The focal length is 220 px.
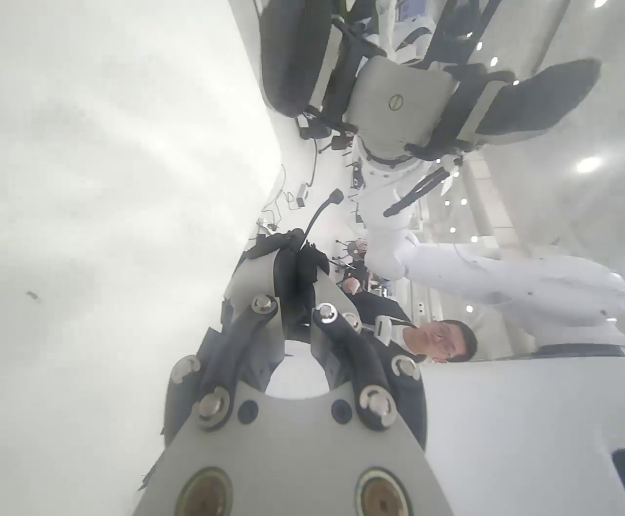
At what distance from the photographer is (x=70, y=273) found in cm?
20.0

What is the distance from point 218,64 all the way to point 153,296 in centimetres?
38.7

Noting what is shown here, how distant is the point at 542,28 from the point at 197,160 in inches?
255.49

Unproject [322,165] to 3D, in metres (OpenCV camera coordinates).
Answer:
(0.322, -1.357, 3.259)

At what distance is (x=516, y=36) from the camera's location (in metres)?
3.982

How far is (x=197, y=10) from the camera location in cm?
32.5

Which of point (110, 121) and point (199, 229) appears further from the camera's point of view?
point (199, 229)

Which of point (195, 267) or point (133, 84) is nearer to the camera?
point (133, 84)

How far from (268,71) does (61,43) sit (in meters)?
0.227

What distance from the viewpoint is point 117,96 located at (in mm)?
231

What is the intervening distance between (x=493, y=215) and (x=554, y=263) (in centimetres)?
506.7

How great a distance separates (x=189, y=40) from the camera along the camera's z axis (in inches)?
12.31

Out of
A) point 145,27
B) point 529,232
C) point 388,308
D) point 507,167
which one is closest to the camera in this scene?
point 145,27

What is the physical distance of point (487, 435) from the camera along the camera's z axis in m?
0.247

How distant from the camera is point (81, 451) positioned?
209 millimetres

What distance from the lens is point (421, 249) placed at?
1.437 feet

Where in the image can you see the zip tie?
[335,196]

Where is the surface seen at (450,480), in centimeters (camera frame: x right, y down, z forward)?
(16.4, 24.4, 23.7)
